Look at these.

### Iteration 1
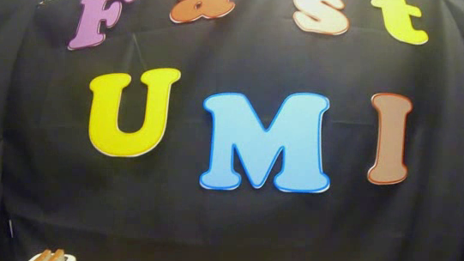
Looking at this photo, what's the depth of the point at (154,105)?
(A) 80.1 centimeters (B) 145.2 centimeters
(A) 80.1 centimeters
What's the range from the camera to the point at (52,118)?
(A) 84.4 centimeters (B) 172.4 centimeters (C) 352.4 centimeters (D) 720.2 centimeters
(A) 84.4 centimeters

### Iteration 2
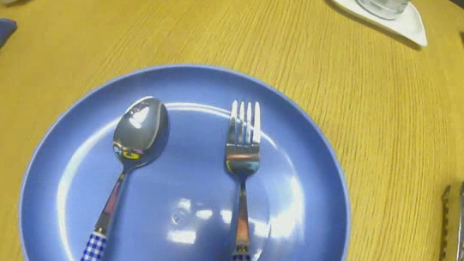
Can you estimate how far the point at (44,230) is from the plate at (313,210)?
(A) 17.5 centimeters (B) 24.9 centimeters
(A) 17.5 centimeters
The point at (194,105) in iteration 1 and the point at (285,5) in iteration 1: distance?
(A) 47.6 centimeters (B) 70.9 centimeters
(A) 47.6 centimeters
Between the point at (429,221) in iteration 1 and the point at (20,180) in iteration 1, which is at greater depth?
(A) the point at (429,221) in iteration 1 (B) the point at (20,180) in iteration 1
(B) the point at (20,180) in iteration 1
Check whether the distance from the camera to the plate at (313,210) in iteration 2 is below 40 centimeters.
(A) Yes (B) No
(A) Yes
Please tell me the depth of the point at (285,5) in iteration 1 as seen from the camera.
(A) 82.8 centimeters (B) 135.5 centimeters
(A) 82.8 centimeters
